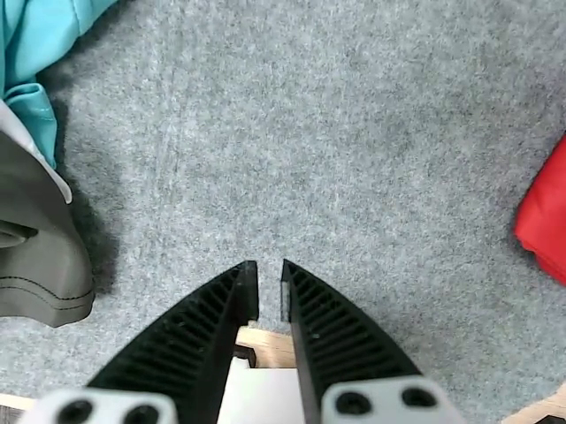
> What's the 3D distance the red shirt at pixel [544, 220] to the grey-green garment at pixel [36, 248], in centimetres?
26.9
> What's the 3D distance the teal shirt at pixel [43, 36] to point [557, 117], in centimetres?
26.0
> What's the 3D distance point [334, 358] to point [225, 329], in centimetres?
3.3
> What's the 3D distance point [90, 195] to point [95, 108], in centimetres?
5.0
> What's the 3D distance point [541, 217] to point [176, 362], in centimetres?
20.4
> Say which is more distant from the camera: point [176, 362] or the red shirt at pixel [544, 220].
red shirt at pixel [544, 220]
